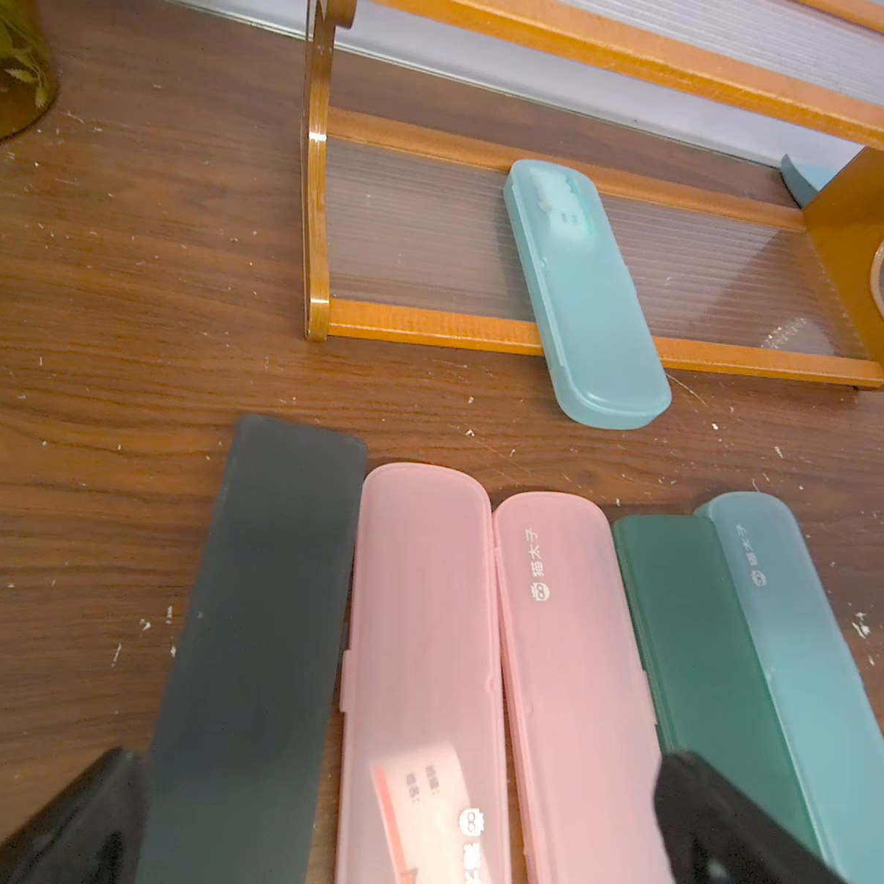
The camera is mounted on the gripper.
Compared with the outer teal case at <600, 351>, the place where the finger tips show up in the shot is lower.
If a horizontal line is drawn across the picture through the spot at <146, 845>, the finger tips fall above it.
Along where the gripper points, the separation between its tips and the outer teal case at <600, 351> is 26 centimetres.
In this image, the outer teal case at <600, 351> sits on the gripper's right.
